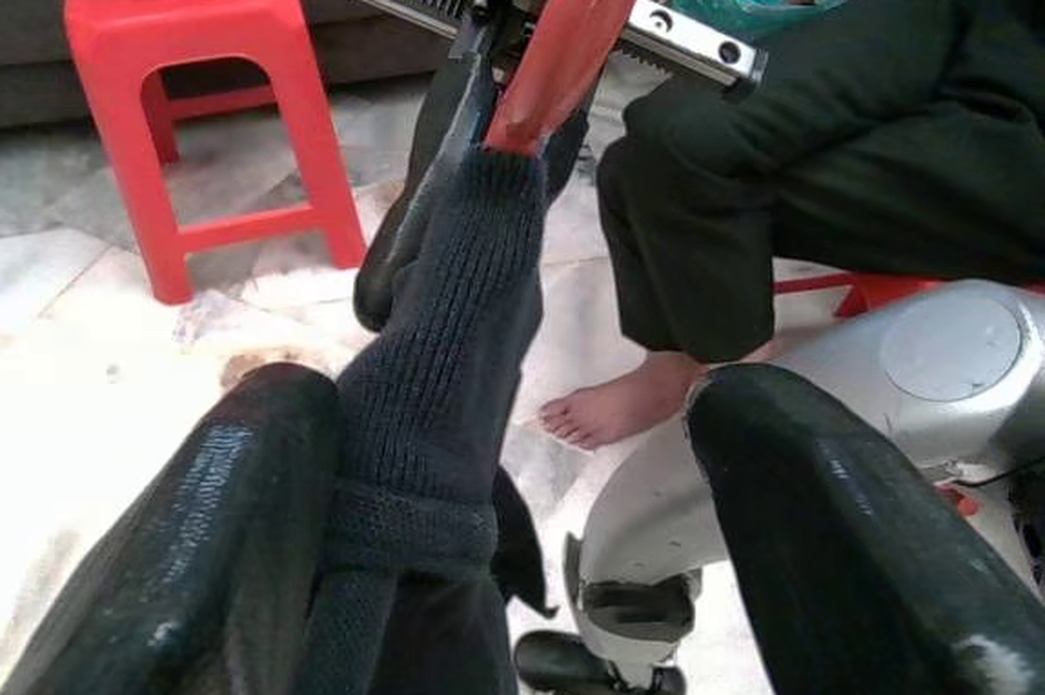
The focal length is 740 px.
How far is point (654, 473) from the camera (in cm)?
42.0
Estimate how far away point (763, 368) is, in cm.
9.5
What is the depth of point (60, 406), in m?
1.023
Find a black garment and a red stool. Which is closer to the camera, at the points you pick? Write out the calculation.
Black garment: pixel (885, 153), depth ≈ 58.2 cm
Red stool: pixel (128, 31), depth ≈ 87.3 cm
Depths: 58.2 < 87.3
Closer: black garment
